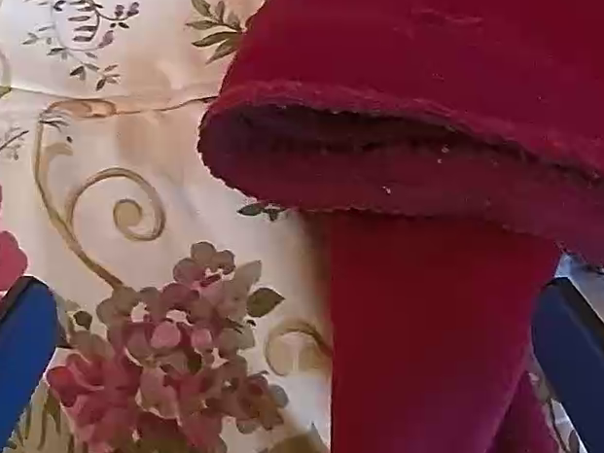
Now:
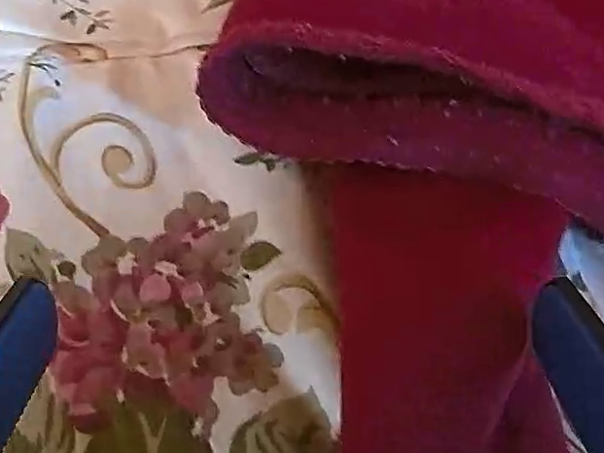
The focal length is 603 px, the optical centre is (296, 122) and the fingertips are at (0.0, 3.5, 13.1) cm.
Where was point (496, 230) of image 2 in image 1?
[489, 268]
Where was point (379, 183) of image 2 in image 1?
[376, 228]
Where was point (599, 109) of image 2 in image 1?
[588, 147]
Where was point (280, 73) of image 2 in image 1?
[279, 125]
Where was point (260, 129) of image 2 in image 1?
[260, 182]
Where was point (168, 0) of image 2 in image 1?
[173, 53]
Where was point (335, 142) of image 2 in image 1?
[331, 192]
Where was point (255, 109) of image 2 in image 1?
[255, 163]
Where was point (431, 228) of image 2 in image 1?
[425, 272]
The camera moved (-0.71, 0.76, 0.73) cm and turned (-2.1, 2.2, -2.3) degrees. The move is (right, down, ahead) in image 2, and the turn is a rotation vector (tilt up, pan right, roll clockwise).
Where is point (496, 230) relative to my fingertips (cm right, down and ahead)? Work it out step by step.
Match in image 1: (489, 268)
Lens distortion: significant, but it mostly cancels in the depth
With the camera's turn undone = (489, 268) rotated by (2.1, -2.2, 2.3) degrees = (457, 250)
Shift in x = 457 - 496 = -39 px
Pixels from centre = 457 - 296 = 161 px
Depth = (focal length · move right - pixels from centre · move ahead) / shift = (603 · (-0.71) - 161 · 0.73) / (-39) = (-428.13 - 117.53) / (-39) = -545.66 / (-39) = 14.0 cm
Right of the camera ≈ 4.9 cm
Down from the camera ≈ 2.7 cm
From the fingertips = (right, down, depth) - fingertips = (4.9, 2.7, 14.0) - (0.0, 3.5, 13.1) = (4.9, -0.8, 0.9) cm
If I closed now, would that point be between the fingertips? maybe
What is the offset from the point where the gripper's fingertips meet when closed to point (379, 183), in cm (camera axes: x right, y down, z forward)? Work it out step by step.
Match in image 1: (376, 228)
Lens distortion: small
With the camera's turn undone = (376, 228) rotated by (2.1, -2.2, 2.3) degrees = (348, 208)
Shift in x = 348 - 379 = -31 px
Pixels from centre = 348 - 296 = 52 px
Depth = (focal length · move right - pixels from centre · move ahead) / shift = (603 · (-0.71) - 52 · 0.73) / (-31) = (-428.13 - 37.96) / (-31) = -466.09 / (-31) = 15.0 cm
Right of the camera = (x - centre x) · depth / focal length = (379 - 296) · 15.0 / 603 = 2.1 cm
Down from the camera = (y - centre y) · depth / focal length = (183 - 122) · 15.0 / 603 = 1.5 cm
From the fingertips = (right, down, depth) - fingertips = (2.1, 1.5, 15.0) - (0.0, 3.5, 13.1) = (2.1, -2.0, 1.9) cm
If I closed now, would that point be between the fingertips? no
